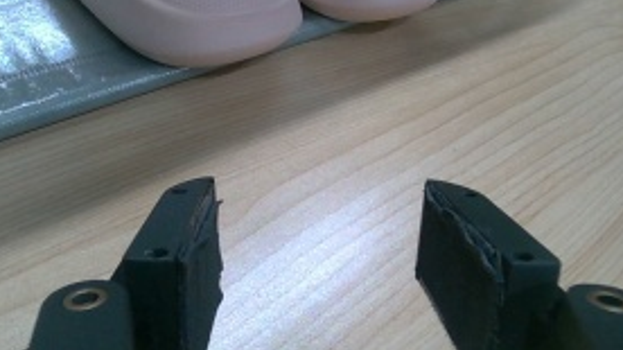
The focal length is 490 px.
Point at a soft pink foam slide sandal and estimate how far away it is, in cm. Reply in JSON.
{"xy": [199, 10], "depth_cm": 20.1}
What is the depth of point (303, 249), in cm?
19.3
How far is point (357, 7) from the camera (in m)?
0.249
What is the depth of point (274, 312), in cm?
17.5
